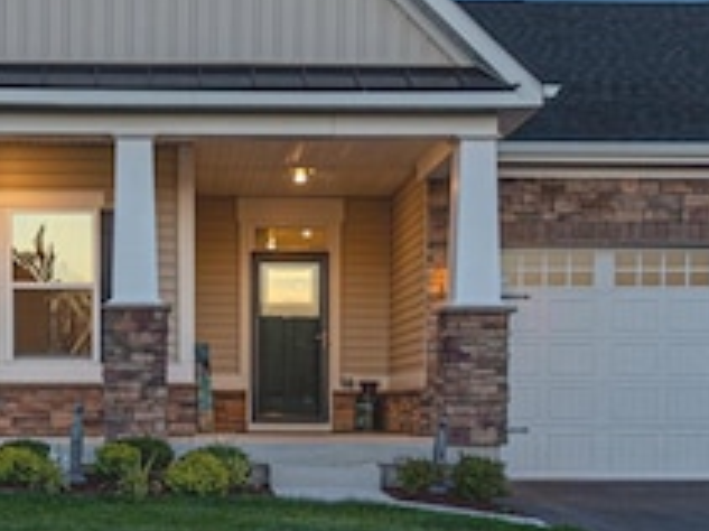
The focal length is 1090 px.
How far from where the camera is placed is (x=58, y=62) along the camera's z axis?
10.00m

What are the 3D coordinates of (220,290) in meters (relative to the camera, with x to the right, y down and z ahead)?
(-1.60, 0.28, 12.96)

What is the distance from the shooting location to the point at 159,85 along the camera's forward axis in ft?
31.8

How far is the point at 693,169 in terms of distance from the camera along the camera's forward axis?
1147 cm

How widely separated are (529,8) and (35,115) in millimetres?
8084

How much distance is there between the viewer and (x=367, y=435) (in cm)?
1206

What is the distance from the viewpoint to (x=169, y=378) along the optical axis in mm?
10803

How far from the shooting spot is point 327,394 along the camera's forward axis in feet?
43.6

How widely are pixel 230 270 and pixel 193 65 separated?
11.4ft

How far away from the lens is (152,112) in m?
9.69

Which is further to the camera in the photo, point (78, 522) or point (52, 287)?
point (52, 287)

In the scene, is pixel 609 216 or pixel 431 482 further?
pixel 609 216

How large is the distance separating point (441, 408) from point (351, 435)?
2.06m

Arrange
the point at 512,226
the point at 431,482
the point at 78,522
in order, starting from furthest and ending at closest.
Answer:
the point at 512,226, the point at 431,482, the point at 78,522

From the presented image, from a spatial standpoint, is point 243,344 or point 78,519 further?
point 243,344

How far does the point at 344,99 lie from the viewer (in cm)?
965

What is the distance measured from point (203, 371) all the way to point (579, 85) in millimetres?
5481

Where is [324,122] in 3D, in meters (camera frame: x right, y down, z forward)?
(-0.28, -1.30, 9.82)

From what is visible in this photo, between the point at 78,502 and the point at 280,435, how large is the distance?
413 centimetres

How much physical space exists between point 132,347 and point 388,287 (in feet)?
14.5

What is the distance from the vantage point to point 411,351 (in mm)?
12250

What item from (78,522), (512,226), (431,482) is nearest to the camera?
(78,522)

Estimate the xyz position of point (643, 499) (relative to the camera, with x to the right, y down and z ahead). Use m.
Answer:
(2.67, 2.14, 10.51)
